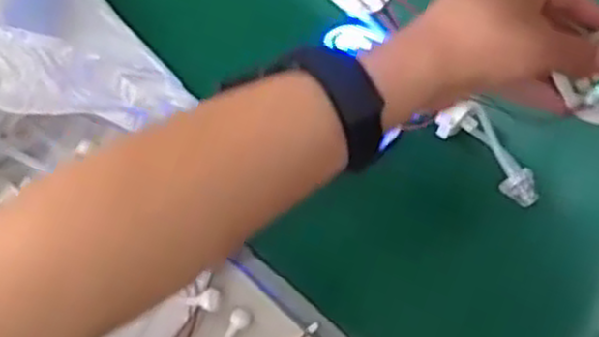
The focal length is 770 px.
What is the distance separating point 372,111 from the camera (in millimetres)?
359

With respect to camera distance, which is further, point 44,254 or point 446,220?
point 446,220

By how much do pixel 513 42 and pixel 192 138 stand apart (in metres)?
0.182

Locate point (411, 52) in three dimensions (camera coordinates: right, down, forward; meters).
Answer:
(0.055, -0.056, 0.370)

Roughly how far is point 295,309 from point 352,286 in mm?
170

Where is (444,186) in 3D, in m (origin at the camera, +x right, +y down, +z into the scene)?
(0.128, 0.016, 0.670)

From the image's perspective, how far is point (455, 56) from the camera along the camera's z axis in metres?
0.380

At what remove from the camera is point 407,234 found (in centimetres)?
67.5

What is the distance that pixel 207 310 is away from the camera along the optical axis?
49.3 cm

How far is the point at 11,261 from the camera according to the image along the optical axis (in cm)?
29.9

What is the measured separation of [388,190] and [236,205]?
334 millimetres

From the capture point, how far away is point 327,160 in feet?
1.221

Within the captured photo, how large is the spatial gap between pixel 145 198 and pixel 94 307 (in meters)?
0.049

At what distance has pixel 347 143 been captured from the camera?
0.372 m

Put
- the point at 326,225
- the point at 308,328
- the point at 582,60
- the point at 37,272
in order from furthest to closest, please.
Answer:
1. the point at 326,225
2. the point at 308,328
3. the point at 582,60
4. the point at 37,272

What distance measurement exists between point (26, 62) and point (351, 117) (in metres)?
0.184

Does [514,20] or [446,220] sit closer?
[514,20]

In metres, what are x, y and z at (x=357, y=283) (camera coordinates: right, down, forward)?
(0.051, 0.101, 0.671)

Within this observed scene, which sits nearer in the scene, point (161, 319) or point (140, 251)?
point (140, 251)

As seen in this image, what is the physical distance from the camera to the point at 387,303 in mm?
678

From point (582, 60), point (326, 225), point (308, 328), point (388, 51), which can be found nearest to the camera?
point (388, 51)

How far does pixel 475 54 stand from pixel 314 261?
31.5cm

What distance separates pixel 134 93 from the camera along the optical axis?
48.3 cm
